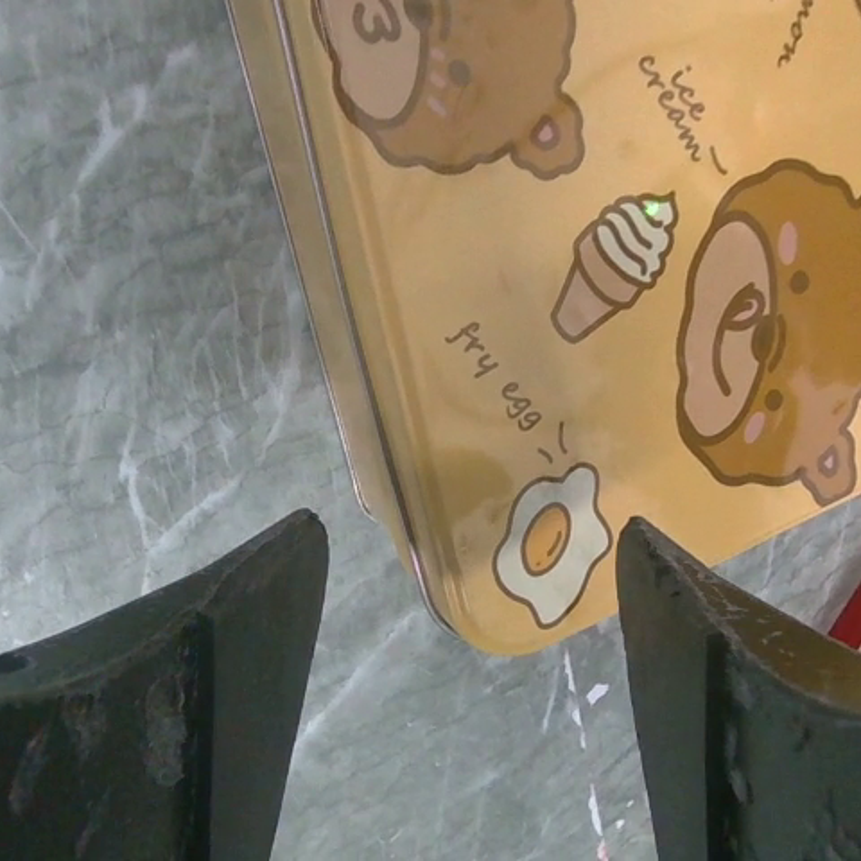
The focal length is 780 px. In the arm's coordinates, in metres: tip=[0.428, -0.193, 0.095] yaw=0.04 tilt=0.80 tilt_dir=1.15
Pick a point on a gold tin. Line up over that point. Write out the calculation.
Gold tin: at (643, 205)
Going straight down, the gripper lands at: (451, 513)
Error right in the image: about 0.044 m
Error up in the image: about 0.062 m
Image right, in the arm's axes = (cos(yaw), sin(yaw)) = (cos(0.04), sin(0.04)) = (0.999, 0.040)
Image up, in the arm's axes = (-sin(yaw), cos(yaw)) = (-0.040, 0.999)
Move = error right * image right + error up * image up = 0.044 * (0.999, 0.040) + 0.062 * (-0.040, 0.999) = (0.041, 0.064) m
Goal = tip + move = (0.428, -0.193) + (0.041, 0.064) = (0.469, -0.129) m
Distance to move = sqrt(0.041^2 + 0.064^2) = 0.076 m
Lined up already (within 0.02 m)? 0.076 >= 0.02, so no
